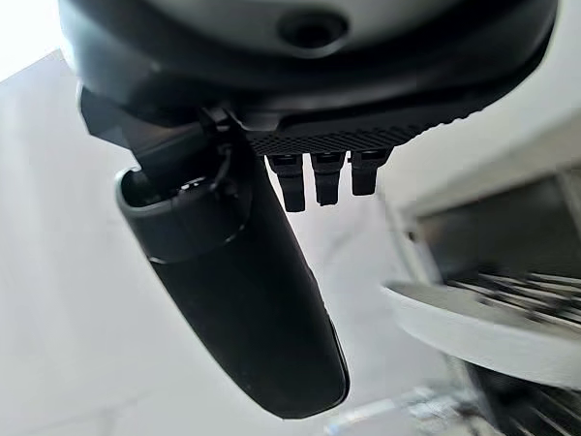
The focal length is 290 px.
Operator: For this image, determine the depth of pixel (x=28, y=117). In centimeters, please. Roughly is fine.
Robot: About 68 centimeters.
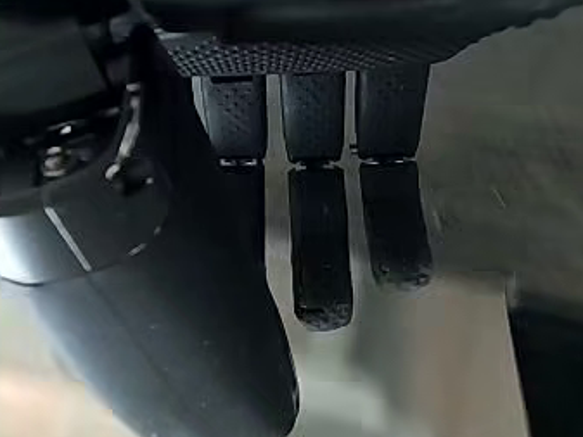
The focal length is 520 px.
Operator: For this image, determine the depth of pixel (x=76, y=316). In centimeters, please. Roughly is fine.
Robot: About 6 centimeters.
